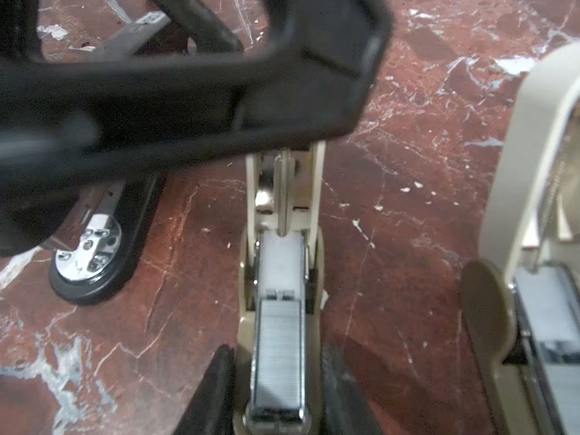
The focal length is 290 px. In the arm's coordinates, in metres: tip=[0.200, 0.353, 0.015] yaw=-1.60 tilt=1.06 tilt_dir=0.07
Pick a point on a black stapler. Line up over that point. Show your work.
Black stapler: pixel (94, 268)
Spot straight below the gripper: (270, 358)
Gap right in the picture ≈ -0.073 m
Gap up in the picture ≈ 0.033 m
Picture right, in the arm's axes = (cos(yaw), sin(yaw)) = (cos(-1.60), sin(-1.60)) = (-0.029, -1.000)
Picture up, in the arm's axes = (-sin(yaw), cos(yaw)) = (1.000, -0.029)
Move = gap right · picture right + gap up · picture up = -0.073 · (-0.029, -1.000) + 0.033 · (1.000, -0.029) = (0.035, 0.072) m
Target = tip + move = (0.200, 0.353) + (0.035, 0.072) = (0.235, 0.425) m
Length of the move = √(0.035² + 0.072²) = 0.080 m
Lined up before moving (within 0.02 m)? 0.080 ≥ 0.02, so no
